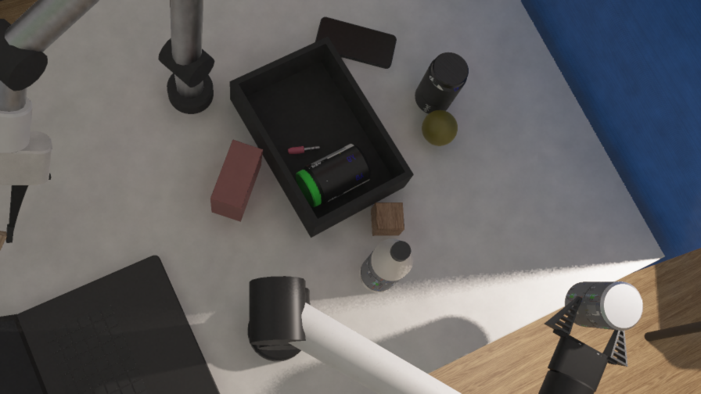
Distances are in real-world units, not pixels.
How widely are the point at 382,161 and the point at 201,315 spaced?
0.43 metres

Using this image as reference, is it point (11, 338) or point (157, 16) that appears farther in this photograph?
point (157, 16)

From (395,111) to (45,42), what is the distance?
674 millimetres

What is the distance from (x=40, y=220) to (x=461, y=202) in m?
0.74

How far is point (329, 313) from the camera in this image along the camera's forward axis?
4.179ft

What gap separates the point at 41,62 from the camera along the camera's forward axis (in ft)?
3.08

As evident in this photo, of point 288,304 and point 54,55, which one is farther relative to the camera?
point 54,55

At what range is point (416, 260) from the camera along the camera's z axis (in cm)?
132.5

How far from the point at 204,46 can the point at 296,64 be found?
182 millimetres

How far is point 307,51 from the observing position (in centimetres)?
132.9

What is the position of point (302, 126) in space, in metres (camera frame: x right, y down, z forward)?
(-0.089, -0.131, 1.363)

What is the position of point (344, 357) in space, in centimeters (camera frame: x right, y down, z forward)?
(-0.8, 22.1, 101.6)

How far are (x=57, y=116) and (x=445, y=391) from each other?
2.672 feet

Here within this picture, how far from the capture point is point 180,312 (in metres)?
1.23

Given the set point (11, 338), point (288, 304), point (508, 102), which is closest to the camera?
point (288, 304)

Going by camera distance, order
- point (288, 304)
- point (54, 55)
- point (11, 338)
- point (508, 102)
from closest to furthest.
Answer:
point (288, 304), point (11, 338), point (54, 55), point (508, 102)

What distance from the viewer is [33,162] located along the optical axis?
1.02 m

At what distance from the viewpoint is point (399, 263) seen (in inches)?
44.86

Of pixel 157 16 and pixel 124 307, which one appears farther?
pixel 157 16

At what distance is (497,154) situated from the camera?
141.0 cm

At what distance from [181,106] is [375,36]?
40.0 cm

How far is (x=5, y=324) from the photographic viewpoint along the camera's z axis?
1156mm

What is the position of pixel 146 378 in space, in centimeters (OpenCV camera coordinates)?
(-32.8, 29.3, 118.7)
